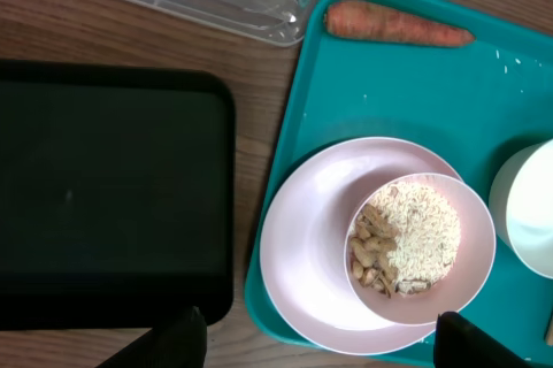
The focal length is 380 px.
lateral offset of the plate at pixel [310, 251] from the gripper fingers, in centimeters?
left: 0.9

Sideways move to line up with the black tray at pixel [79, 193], please. I need it in centimeters.
left: 19.0

Depth reading at the black tray, in centimeters? Leave out the unit.
29.1

How far ahead along the tool axis is the plate from the TCP, in centimeters? Leave out the unit.
19.0

